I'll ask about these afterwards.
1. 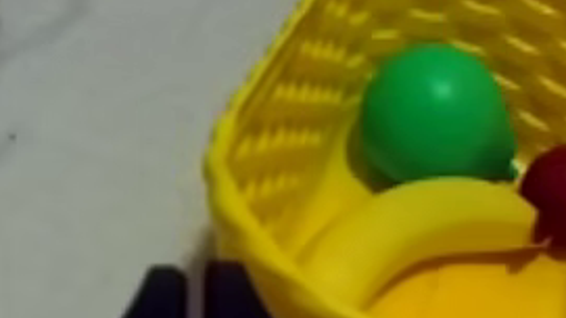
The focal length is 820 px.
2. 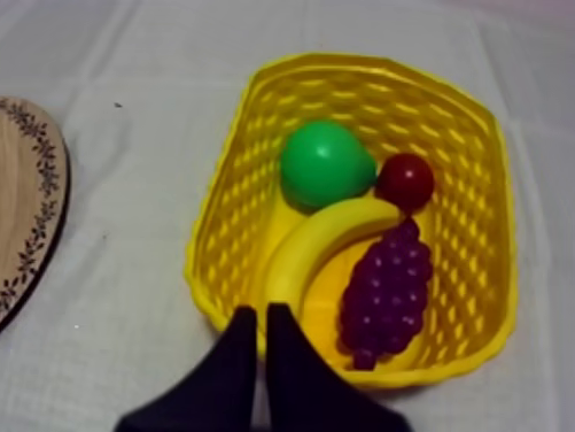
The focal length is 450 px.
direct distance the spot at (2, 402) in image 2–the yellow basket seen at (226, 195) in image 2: 234 mm.
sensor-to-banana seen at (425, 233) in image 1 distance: 326 mm.
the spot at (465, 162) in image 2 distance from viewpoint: 321 mm.
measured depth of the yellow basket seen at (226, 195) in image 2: 269 mm.
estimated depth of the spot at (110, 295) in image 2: 316 mm.
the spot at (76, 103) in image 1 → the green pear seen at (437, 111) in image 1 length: 164 mm.
